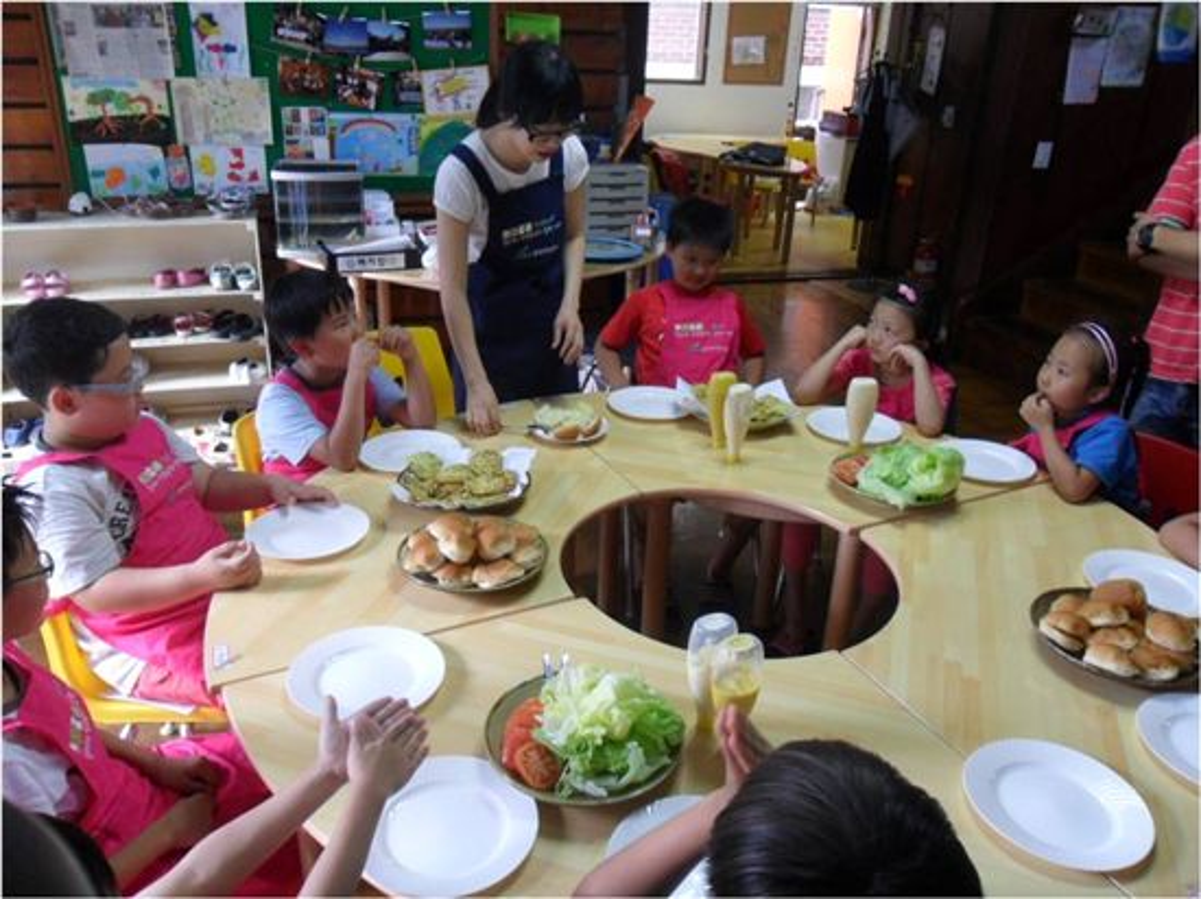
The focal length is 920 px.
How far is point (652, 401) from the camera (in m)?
2.430
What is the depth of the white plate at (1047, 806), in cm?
116.9
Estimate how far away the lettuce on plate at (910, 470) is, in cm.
190.3
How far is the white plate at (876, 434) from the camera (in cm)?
231.4
